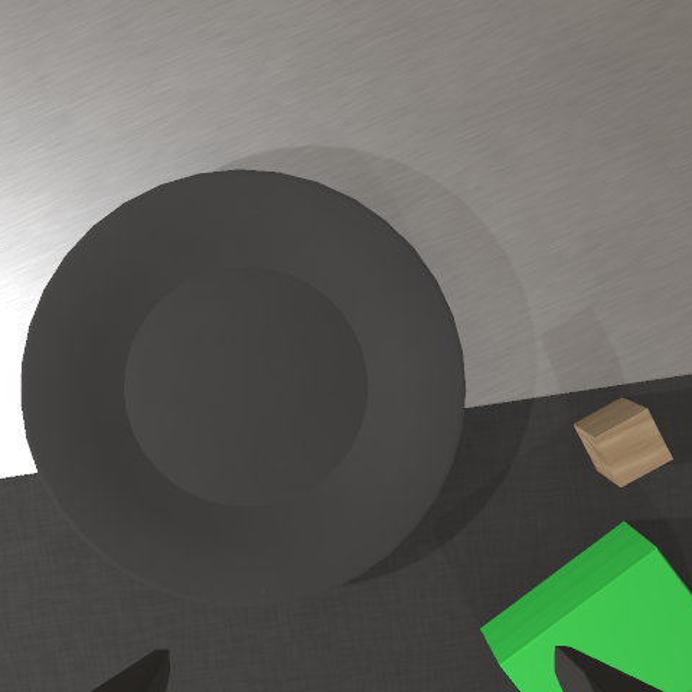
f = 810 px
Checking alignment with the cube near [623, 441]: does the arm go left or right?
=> right
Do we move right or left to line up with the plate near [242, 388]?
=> left
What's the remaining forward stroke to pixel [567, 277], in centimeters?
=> about 31.1 cm
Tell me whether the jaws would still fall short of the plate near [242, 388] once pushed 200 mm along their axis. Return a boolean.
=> true
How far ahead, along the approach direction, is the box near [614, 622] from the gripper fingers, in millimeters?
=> about 271 mm
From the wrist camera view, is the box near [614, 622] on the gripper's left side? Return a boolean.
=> false
